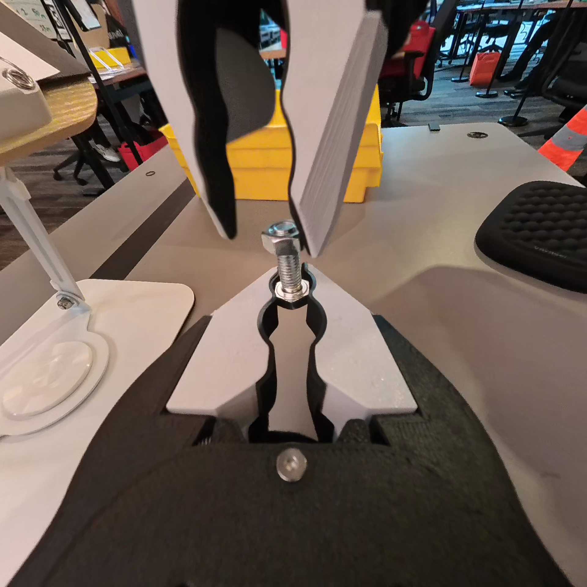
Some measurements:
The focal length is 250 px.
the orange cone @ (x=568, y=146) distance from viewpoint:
39.3 inches
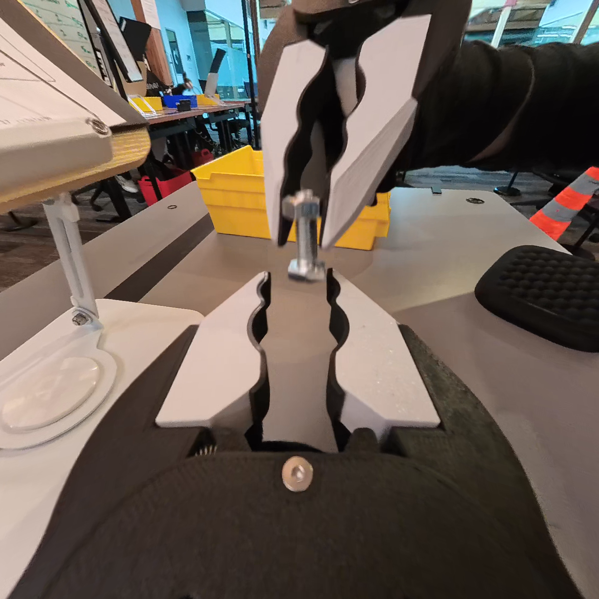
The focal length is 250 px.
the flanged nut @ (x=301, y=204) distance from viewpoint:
3.8 inches
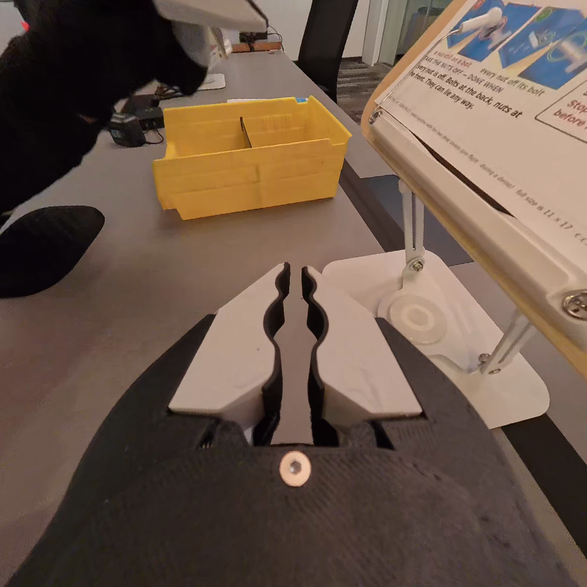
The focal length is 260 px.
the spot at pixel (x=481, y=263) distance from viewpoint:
5.3 inches
